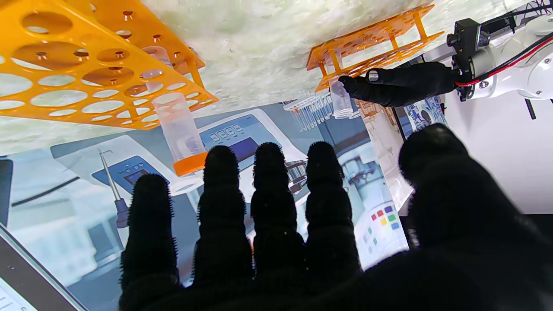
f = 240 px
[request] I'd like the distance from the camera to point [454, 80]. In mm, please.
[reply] I'd estimate 345 millimeters.
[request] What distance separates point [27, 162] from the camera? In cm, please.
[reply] Point [27, 162] sits about 45 centimeters away.
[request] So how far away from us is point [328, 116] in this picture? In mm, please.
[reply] Close to 1287 millimeters.
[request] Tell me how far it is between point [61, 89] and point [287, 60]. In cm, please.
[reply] ~32 centimeters
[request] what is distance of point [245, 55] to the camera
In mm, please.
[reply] Somewhere near 323 millimeters.
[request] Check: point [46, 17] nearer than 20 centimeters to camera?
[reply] Yes
